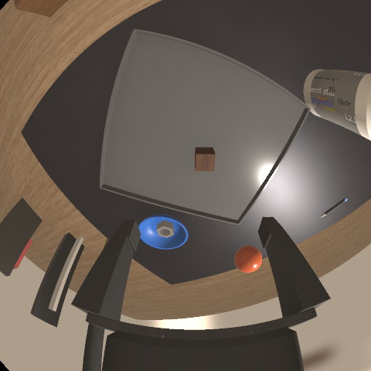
**what is distance of the bottle seen at (355, 108) to the camera
(a) 8 cm
(b) 11 cm**
a

**How far does the ball seen at (248, 259) lie from the point of view of this shot?
(a) 81 cm
(b) 47 cm
(c) 139 cm
(d) 27 cm**
d

**How far is the bowl seen at (159, 241) from where the picture was taken?
(a) 28 cm
(b) 15 cm**
a

**need distance the cube seen at (204, 158) to the bottle seen at (355, 108)
(a) 17 cm
(b) 10 cm
(c) 27 cm
(d) 6 cm**
a

**Is the distance from the camera to the pen seen at (334, 207) smaller than the distance from the camera to the cube seen at (204, 158)?
(a) No
(b) Yes**
a

